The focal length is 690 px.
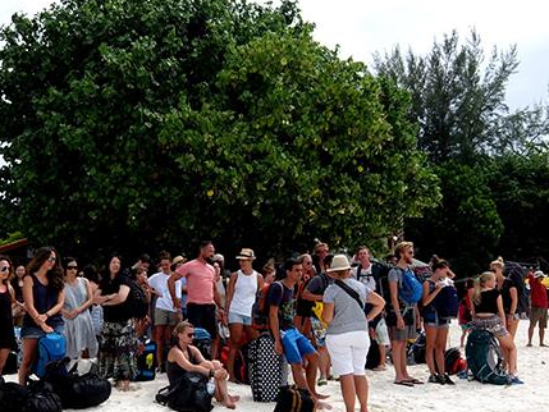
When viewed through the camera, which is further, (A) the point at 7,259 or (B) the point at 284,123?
(B) the point at 284,123

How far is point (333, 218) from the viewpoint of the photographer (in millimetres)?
19414

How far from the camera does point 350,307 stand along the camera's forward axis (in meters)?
7.90

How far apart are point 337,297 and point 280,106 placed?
35.7 feet

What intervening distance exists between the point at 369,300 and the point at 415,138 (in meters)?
15.8

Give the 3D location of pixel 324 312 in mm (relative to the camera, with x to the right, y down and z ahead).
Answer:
(580, 1241, 7965)

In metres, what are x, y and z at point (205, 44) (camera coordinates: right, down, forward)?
(-1.95, -4.55, 19.62)

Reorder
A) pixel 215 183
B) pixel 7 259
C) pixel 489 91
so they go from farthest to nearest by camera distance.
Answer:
1. pixel 489 91
2. pixel 215 183
3. pixel 7 259

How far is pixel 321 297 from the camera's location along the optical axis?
26.8ft

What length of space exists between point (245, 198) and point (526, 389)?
9262 mm

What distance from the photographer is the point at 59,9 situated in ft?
65.2

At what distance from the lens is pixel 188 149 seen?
57.3ft

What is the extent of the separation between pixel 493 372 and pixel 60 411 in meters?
6.53

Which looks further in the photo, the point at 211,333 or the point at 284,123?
the point at 284,123

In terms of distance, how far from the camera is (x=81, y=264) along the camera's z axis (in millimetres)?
20430

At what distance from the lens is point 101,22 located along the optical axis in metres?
18.9

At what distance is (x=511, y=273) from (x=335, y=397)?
17.1 feet

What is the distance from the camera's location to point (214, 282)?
34.3 ft

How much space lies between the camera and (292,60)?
19055 mm

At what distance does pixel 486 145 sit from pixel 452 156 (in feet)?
11.1

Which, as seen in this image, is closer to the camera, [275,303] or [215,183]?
[275,303]

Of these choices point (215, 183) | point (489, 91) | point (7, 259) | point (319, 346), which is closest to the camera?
point (7, 259)

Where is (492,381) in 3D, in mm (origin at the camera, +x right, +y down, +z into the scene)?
(3363, 2720, 10576)
